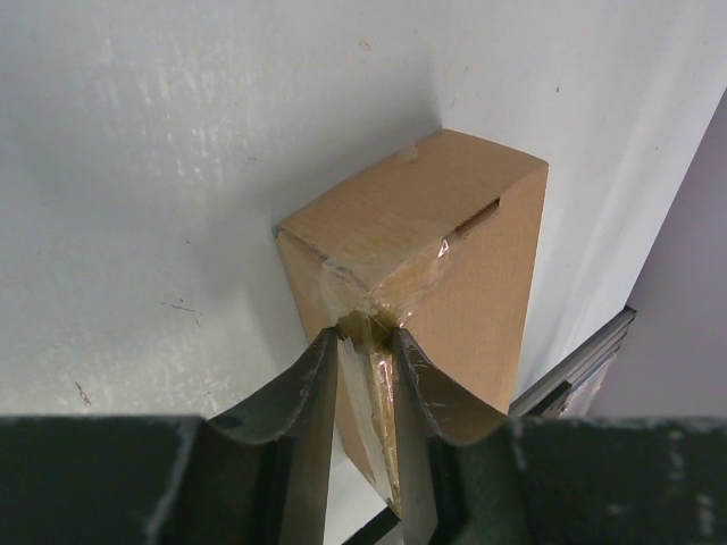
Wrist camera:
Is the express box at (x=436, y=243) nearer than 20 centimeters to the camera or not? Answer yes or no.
Yes.
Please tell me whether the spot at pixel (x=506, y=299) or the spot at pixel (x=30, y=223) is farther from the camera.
The spot at pixel (x=506, y=299) sits farther back.
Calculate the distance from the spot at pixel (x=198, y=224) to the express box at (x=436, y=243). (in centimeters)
roughly 7.1 centimeters
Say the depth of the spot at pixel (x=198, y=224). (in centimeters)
It's roughly 13.1 centimeters from the lens.
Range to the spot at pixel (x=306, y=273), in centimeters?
Roughly 14.4 centimeters from the viewpoint.
